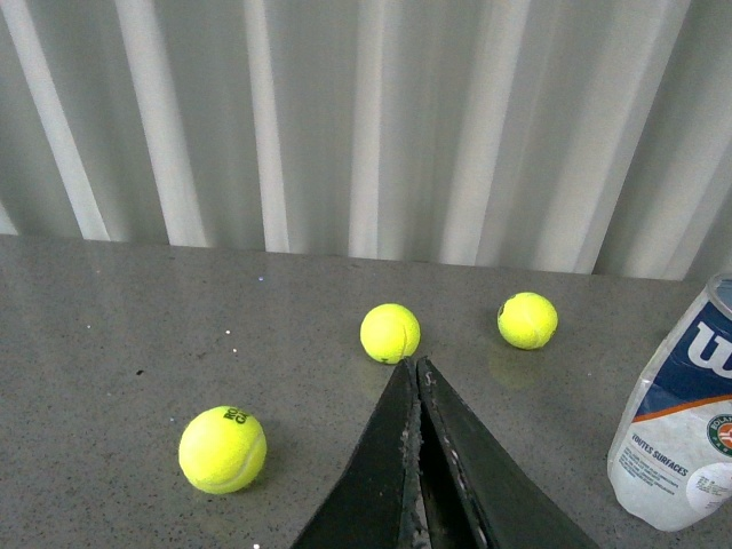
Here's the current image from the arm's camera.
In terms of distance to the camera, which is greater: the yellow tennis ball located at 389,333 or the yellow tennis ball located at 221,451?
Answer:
The yellow tennis ball located at 389,333
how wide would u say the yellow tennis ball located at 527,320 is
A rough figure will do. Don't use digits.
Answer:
Seven centimetres
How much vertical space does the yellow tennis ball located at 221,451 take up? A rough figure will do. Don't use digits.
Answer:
Six centimetres
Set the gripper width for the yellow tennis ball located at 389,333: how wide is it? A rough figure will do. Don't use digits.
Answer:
Six centimetres
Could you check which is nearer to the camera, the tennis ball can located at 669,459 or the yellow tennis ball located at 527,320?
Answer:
The tennis ball can
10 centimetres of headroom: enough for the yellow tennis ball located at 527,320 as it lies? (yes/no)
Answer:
Yes
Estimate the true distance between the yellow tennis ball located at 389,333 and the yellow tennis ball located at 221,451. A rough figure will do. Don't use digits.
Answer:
Twenty-one centimetres
